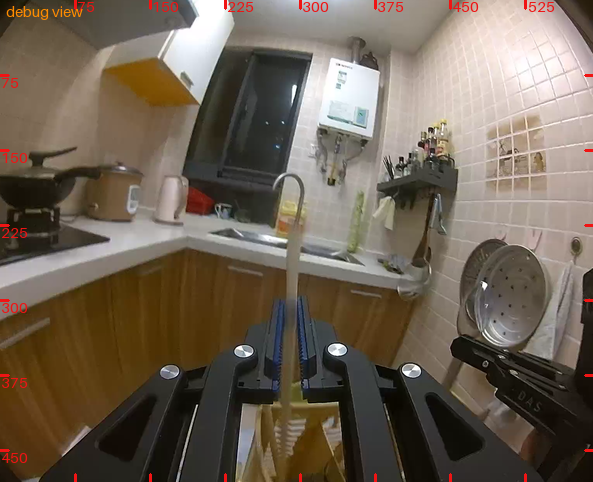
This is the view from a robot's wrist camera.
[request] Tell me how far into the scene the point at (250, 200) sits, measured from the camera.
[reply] 1.51m from the camera.
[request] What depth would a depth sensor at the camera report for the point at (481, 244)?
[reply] 0.61m or so.
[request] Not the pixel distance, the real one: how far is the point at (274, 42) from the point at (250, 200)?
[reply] It's about 1.26m.
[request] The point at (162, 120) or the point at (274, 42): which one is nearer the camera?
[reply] The point at (162, 120), by the look of it.
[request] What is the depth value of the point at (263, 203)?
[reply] The camera is 1.51m from the point at (263, 203).
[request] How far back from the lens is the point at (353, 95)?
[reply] About 1.26m.
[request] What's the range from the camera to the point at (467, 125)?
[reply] I'd estimate 0.71m.
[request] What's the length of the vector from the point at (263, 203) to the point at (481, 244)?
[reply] Best guess: 1.24m.
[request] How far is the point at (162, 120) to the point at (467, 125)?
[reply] I get 1.57m.
